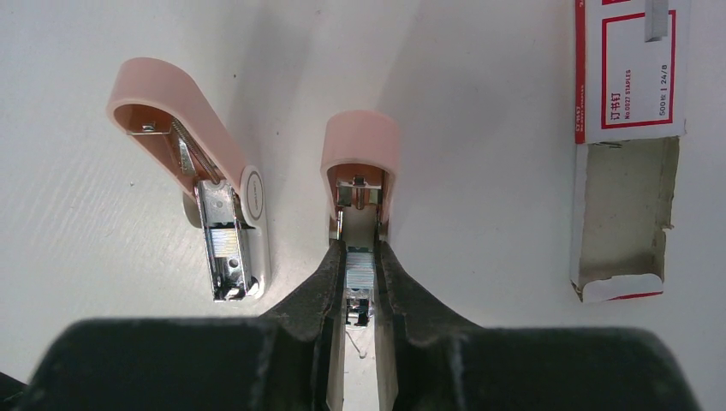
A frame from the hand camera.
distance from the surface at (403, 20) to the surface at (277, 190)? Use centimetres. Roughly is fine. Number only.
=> 9
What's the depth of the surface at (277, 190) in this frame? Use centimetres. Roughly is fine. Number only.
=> 17
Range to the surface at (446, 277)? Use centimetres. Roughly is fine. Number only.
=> 17
